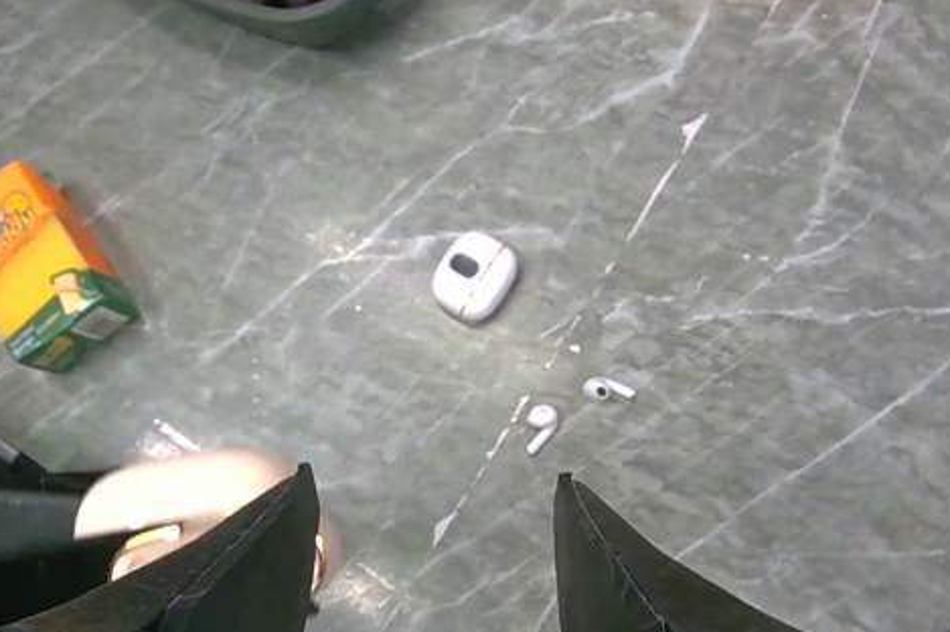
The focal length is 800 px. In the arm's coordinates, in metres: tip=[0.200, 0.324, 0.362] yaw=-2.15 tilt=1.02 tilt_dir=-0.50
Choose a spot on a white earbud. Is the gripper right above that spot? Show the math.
White earbud: at (545, 418)
Spot straight below the gripper: (529, 509)
Error right in the picture ≈ 0.012 m
Error up in the picture ≈ 0.055 m
Picture right, in the arm's axes = (cos(yaw), sin(yaw)) = (cos(-2.15), sin(-2.15)) = (-0.547, -0.837)
Picture up, in the arm's axes = (-sin(yaw), cos(yaw)) = (0.837, -0.547)
Move = error right × picture right + error up × picture up = 0.012 × (-0.547, -0.837) + 0.055 × (0.837, -0.547) = (0.039, -0.040) m
New position = tip + move = (0.200, 0.324) + (0.039, -0.040) = (0.239, 0.284) m
Distance to move = √(0.039² + (-0.040)²) = 0.056 m
Lined up (within 0.02 m)? 0.056 ≥ 0.02, so no
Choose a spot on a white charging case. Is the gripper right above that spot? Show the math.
White charging case: at (477, 272)
Spot straight below the gripper: (529, 509)
Error right in the picture ≈ -0.029 m
Error up in the picture ≈ 0.145 m
Picture right, in the arm's axes = (cos(yaw), sin(yaw)) = (cos(-2.15), sin(-2.15)) = (-0.547, -0.837)
Picture up, in the arm's axes = (-sin(yaw), cos(yaw)) = (0.837, -0.547)
Move = error right × picture right + error up × picture up = -0.029 × (-0.547, -0.837) + 0.145 × (0.837, -0.547) = (0.137, -0.055) m
New position = tip + move = (0.200, 0.324) + (0.137, -0.055) = (0.337, 0.269) m
Distance to move = √(0.137² + (-0.055)²) = 0.148 m
Lined up (within 0.02 m)? 0.148 ≥ 0.02, so no
